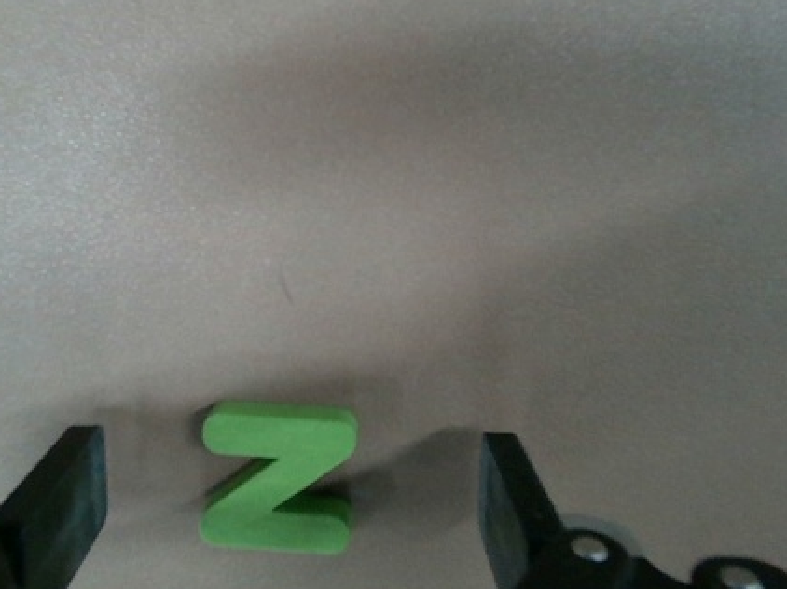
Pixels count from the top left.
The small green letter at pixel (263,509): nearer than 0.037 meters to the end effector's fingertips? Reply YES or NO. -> YES
